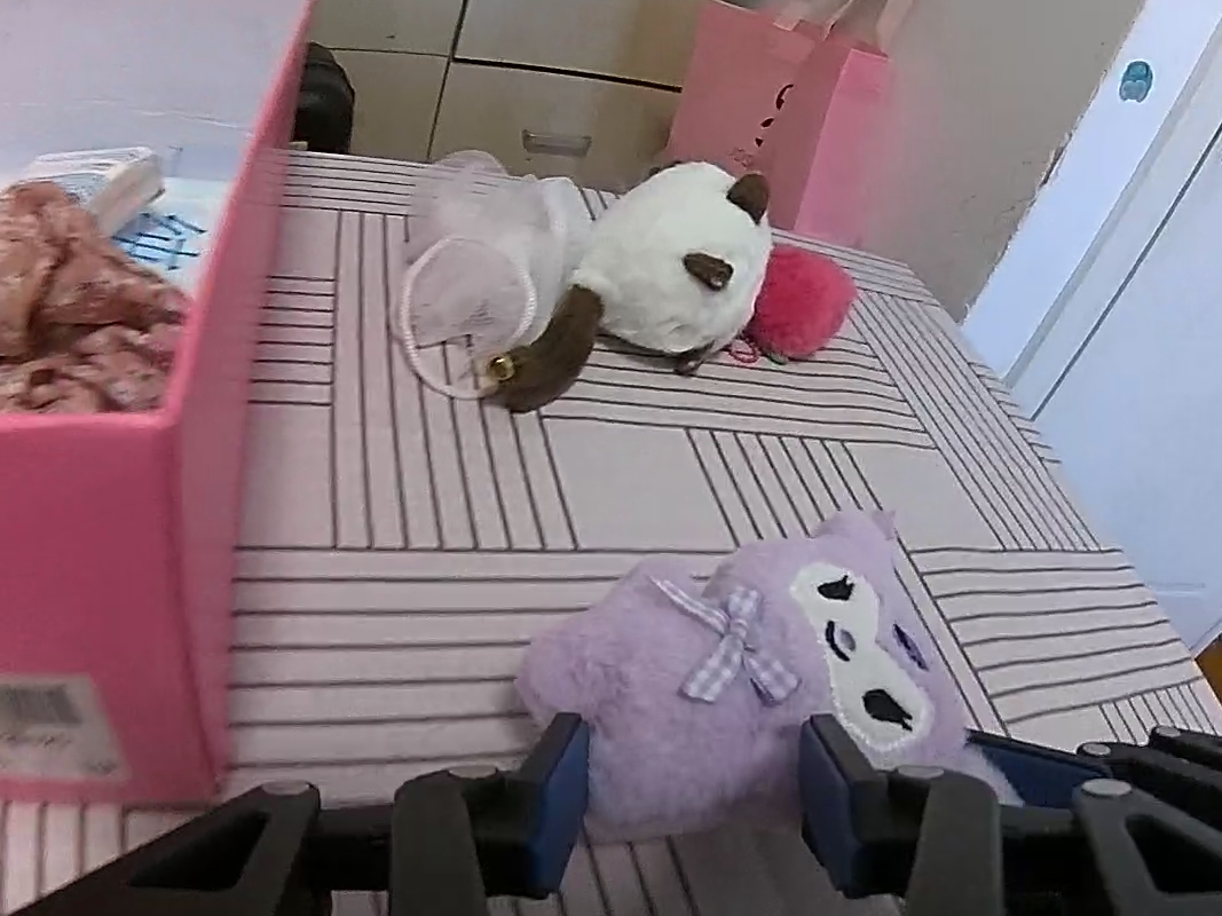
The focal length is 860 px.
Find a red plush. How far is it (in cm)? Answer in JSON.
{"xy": [807, 294], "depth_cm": 36.0}
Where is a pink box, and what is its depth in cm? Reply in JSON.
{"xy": [57, 558], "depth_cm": 9.3}
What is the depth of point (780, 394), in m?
0.356
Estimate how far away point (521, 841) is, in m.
0.101
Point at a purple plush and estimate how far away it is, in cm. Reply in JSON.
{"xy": [693, 682], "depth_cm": 16.5}
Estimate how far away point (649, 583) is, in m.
0.181
